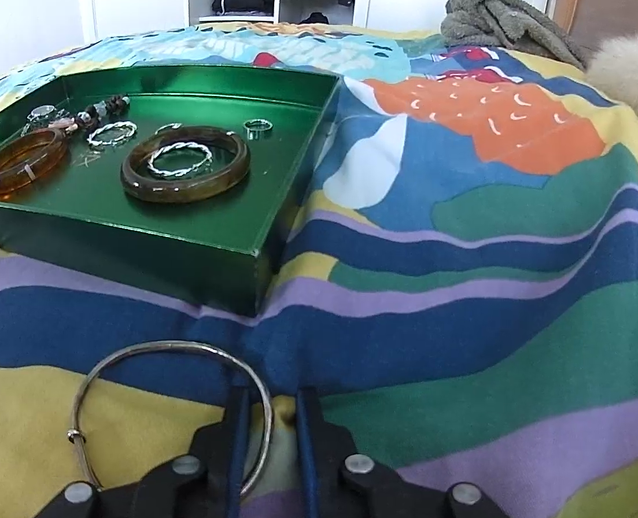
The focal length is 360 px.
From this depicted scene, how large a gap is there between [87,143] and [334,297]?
224 millimetres

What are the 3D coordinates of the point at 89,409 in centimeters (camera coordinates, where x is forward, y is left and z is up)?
(9.1, 7.5, -4.8)

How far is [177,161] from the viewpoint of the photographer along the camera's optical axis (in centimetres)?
19.6

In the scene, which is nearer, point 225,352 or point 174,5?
point 225,352

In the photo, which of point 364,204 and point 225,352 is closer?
point 225,352

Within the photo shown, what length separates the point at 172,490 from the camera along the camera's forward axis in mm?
57

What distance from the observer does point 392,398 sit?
10.0 cm

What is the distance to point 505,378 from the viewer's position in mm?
105

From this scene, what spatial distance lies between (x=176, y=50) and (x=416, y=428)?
1.853 feet

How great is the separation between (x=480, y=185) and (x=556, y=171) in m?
0.06

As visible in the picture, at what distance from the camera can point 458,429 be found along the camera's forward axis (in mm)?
93

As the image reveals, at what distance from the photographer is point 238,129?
0.24 metres

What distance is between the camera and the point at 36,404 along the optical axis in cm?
8.7

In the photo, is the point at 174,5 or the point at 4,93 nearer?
the point at 4,93

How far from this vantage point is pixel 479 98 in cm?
28.3

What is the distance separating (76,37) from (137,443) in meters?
2.78

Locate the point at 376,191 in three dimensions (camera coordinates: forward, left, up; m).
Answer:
(0.173, -0.029, 0.034)

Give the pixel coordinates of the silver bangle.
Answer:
(174, 406)
